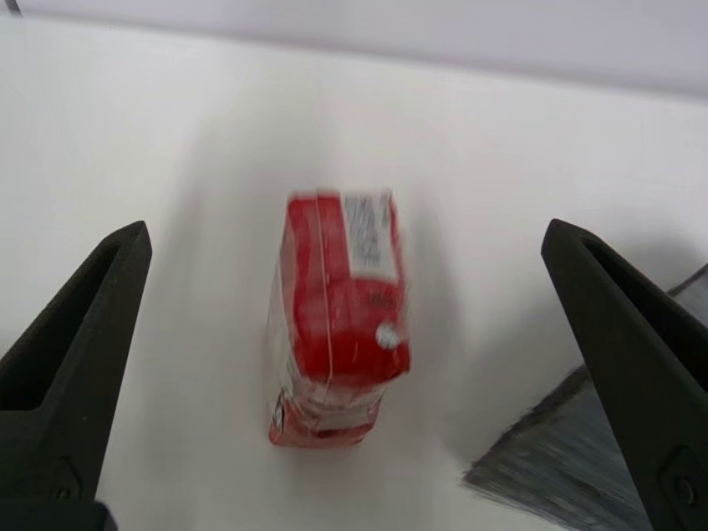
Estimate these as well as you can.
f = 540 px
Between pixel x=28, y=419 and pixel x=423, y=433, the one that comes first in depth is pixel x=28, y=419.
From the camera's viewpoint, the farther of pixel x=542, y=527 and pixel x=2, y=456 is pixel x=542, y=527.
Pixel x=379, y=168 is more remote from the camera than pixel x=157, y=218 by 3.7 cm.
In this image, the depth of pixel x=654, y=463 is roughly 8.8 cm.
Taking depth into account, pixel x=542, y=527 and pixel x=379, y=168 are 17.2 cm apart.
